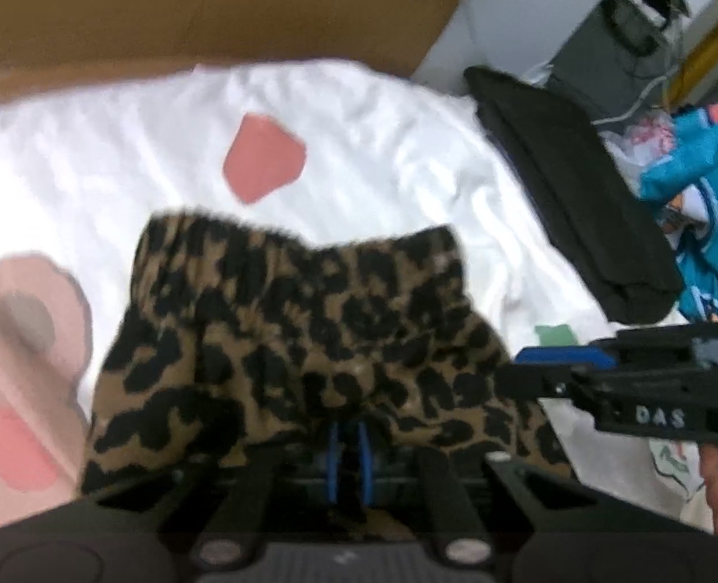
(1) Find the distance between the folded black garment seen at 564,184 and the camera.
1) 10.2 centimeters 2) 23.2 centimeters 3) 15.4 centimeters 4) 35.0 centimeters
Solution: 4)
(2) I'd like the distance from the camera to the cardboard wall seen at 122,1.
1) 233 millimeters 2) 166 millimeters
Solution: 1)
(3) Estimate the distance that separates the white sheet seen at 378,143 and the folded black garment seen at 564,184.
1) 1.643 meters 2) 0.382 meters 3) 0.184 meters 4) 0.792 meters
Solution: 3)
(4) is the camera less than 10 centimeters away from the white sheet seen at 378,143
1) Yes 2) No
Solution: 2)
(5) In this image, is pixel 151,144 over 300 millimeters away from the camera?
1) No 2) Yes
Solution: 1)
